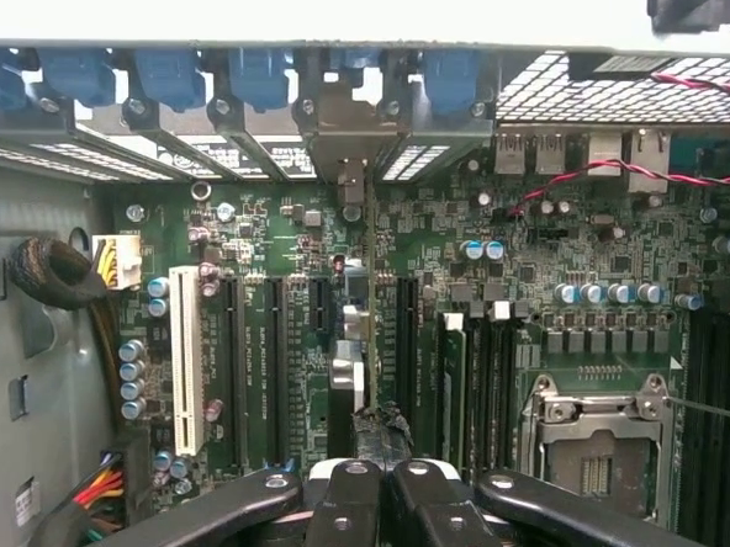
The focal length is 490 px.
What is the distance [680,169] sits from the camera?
22.9cm

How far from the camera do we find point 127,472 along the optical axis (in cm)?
20.7

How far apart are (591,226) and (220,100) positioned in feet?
0.61

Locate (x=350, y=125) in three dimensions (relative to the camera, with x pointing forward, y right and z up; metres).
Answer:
(0.117, -0.003, 0.036)

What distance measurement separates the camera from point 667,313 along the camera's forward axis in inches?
9.31

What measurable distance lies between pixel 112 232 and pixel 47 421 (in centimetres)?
8.6

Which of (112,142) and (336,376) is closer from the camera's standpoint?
(112,142)

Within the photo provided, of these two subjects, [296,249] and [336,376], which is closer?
[336,376]

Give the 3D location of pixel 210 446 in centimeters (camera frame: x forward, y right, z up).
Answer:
(23.0, -7.5, -8.4)

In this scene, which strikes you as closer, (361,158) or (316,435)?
(361,158)

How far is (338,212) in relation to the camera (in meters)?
0.23

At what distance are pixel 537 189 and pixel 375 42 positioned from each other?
0.560ft

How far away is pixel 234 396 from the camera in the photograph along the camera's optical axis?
0.23m

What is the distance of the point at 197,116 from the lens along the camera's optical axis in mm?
117

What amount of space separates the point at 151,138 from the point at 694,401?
10.46 inches

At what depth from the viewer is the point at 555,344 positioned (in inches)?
9.10

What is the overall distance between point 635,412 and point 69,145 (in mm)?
260

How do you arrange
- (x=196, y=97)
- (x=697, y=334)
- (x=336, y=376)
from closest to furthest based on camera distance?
1. (x=196, y=97)
2. (x=336, y=376)
3. (x=697, y=334)

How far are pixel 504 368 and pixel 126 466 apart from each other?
6.97 inches

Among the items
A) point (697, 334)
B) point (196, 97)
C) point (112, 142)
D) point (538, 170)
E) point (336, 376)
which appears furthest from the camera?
point (697, 334)

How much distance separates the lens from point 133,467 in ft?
0.69

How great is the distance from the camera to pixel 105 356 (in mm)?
219

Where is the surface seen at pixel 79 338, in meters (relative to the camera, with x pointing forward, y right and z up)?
(0.207, -0.124, -0.028)
